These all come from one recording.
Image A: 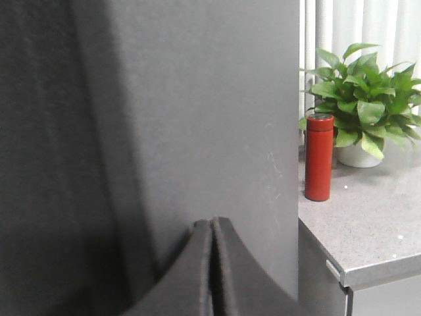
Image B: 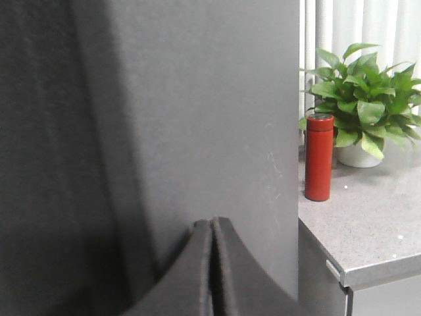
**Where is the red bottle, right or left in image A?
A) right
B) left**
A) right

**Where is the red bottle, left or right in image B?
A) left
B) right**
B) right

